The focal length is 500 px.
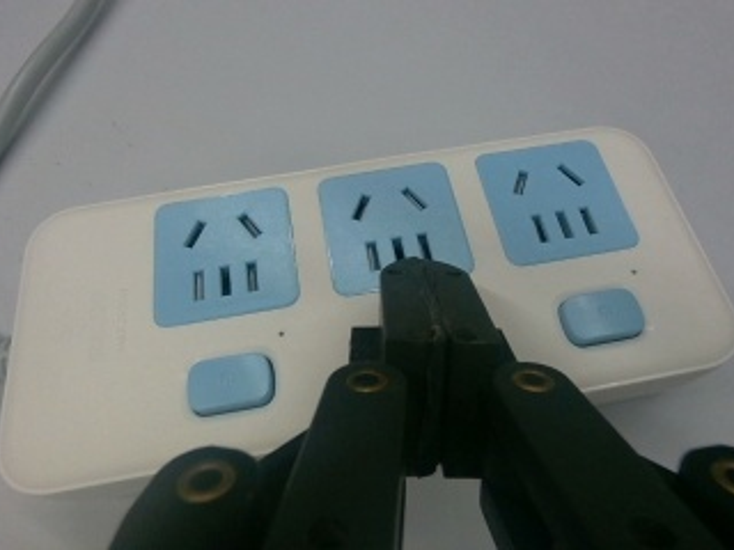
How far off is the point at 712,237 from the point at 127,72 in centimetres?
21.6

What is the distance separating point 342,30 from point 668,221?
0.14 meters

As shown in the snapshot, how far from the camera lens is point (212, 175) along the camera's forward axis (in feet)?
0.56

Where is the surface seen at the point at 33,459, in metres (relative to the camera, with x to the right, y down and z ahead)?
(-0.069, 0.038, 0.103)

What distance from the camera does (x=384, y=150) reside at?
17.3cm

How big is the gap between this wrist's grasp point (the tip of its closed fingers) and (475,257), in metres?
0.02

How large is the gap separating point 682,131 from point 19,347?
21.0 centimetres

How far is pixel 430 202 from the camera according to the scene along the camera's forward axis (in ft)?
0.41

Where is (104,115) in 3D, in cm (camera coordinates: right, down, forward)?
(-9.7, -5.9, 18.4)

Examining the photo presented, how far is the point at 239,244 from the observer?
12.3 cm

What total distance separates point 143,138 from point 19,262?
5.8cm

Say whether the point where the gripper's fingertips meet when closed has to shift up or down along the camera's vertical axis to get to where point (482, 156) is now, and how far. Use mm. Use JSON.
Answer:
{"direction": "up", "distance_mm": 38}

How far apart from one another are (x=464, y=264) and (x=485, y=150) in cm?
3.6

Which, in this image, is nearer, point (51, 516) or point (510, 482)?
point (510, 482)

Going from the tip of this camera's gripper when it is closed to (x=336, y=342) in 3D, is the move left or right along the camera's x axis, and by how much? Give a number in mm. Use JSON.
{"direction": "left", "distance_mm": 18}

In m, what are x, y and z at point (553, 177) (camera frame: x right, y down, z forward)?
(0.049, -0.025, 0.128)

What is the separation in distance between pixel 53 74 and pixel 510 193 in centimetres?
18.2

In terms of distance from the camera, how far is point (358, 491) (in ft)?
0.18

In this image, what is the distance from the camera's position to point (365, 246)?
0.398 ft

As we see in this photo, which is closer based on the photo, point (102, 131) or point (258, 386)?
point (258, 386)

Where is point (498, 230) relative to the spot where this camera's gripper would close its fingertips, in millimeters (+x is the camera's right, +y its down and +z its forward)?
(22, -17, 10)

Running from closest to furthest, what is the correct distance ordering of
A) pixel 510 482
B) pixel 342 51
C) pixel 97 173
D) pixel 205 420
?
1. pixel 510 482
2. pixel 205 420
3. pixel 97 173
4. pixel 342 51

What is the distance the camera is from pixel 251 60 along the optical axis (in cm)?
19.5

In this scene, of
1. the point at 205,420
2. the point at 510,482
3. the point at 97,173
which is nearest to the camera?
the point at 510,482

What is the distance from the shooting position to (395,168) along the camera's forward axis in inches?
5.18

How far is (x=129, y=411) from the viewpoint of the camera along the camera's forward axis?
0.11m

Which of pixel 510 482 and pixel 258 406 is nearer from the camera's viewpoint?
pixel 510 482
